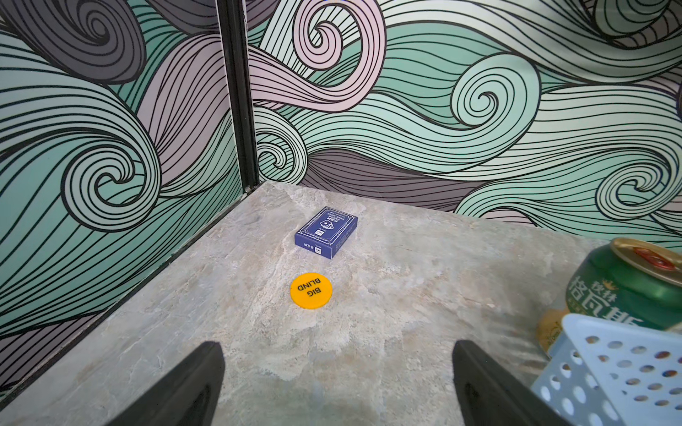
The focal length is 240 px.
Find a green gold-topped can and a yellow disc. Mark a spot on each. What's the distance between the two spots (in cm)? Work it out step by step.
Green gold-topped can: pixel (619, 300), depth ≈ 17.8 cm
Yellow disc: pixel (311, 287), depth ≈ 28.2 cm
Gap across the image ≈ 24.3 cm
Depth gap = 28.2 - 17.8 = 10.4 cm
Straight-line distance = √(gap across the image² + depth gap²) = √(24.3² + 10.4²) = 26.4 cm
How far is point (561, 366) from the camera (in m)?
0.17
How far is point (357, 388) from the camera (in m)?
0.20
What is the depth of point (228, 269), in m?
0.30
